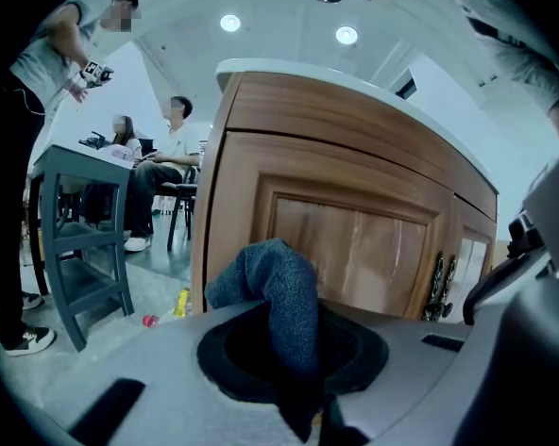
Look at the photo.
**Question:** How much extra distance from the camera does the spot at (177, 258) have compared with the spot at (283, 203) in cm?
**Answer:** 60.9

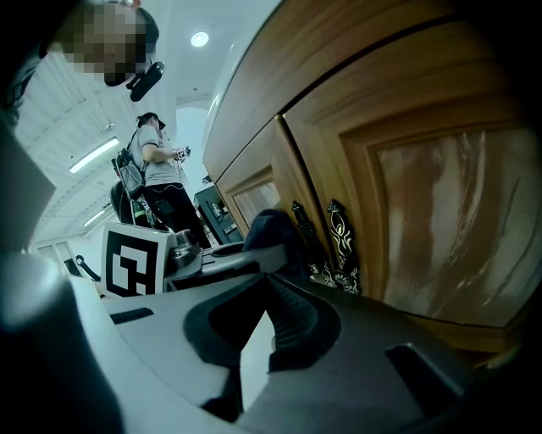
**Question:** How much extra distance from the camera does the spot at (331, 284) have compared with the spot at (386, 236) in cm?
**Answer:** 6.9

